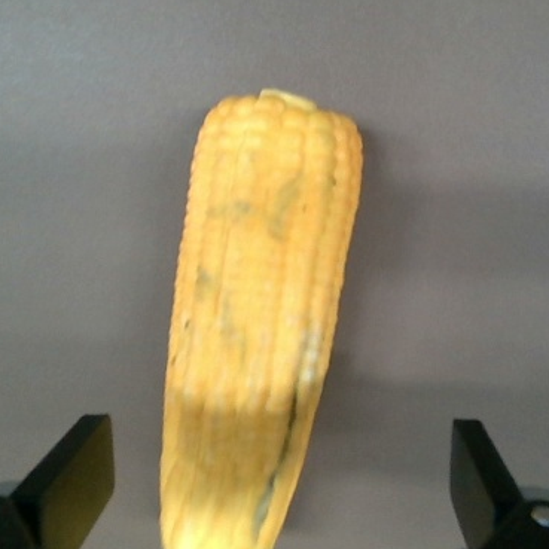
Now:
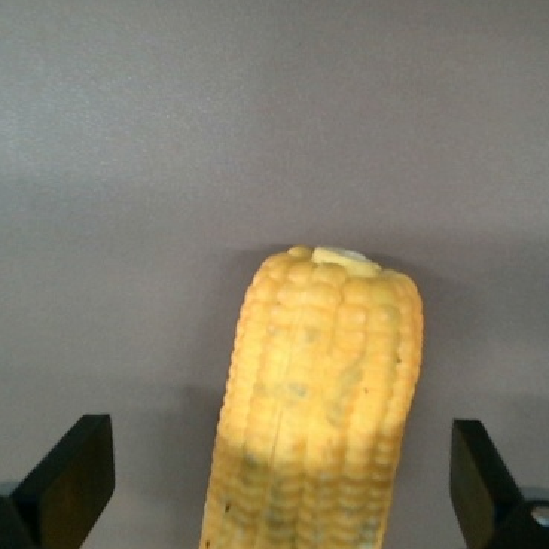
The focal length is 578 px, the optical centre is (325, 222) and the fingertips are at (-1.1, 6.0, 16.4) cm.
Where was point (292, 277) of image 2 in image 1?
[236, 110]
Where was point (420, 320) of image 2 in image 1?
[357, 151]
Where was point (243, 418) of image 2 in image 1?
[197, 243]
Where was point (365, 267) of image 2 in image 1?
[303, 102]
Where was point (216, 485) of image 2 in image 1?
[178, 308]
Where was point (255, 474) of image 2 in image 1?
[208, 288]
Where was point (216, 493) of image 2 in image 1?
[178, 315]
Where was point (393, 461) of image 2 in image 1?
[334, 280]
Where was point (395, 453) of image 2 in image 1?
[335, 271]
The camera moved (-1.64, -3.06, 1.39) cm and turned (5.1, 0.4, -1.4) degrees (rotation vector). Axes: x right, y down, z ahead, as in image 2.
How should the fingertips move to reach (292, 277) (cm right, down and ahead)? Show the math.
Same point in image 1: (236, 110)
Lens distortion: small
Corrected for the turn = (236, 110) rotated by (-5.1, -0.4, 1.4) degrees = (235, 160)
Disparity in y = 160 - 277 = -117 px
Pixels from centre = 160 - 222 = -62 px
Depth = (focal length * move down - pixels from centre * move ahead) / disparity = (578 * (-3.06) - (-62) * 1.39) / (-117) = (-1768.68 - (-86.18)) / (-117) = -1682.5 / (-117) = 14.4 cm
Right of the camera = (x - centre x) * depth / focal length = (292 - 325) * 14.4 / 578 = -0.8 cm
Down from the camera = (y - centre y) * depth / focal length = (277 - 222) * 14.4 / 578 = 1.4 cm
Offset = (right, down, depth) - fingertips = (-0.8, 1.4, 14.4) - (-1.1, 6.0, 16.4) = (0.3, -4.6, -2.0) cm
Is that point where the fingertips would close? no
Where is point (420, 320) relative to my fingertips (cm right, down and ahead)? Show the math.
Same point in image 1: (357, 151)
Lens distortion: small
Corrected for the turn = (357, 151) rotated by (-5.1, -0.4, 1.4) degrees = (354, 204)
Disparity in y = 204 - 320 = -116 px
Pixels from centre = 204 - 222 = -18 px
Depth = (focal length * move down - pixels from centre * move ahead) / disparity = (578 * (-3.06) - (-18) * 1.39) / (-116) = (-1768.68 - (-25.02)) / (-116) = -1743.66 / (-116) = 15.0 cm
Right of the camera = (x - centre x) * depth / focal length = (420 - 325) * 15.0 / 578 = 2.5 cm
Down from the camera = (y - centre y) * depth / focal length = (320 - 222) * 15.0 / 578 = 2.5 cm
Offset = (right, down, depth) - fingertips = (2.5, 2.5, 15.0) - (-1.1, 6.0, 16.4) = (3.6, -3.5, -1.4) cm
Is that point where the fingertips would close? no
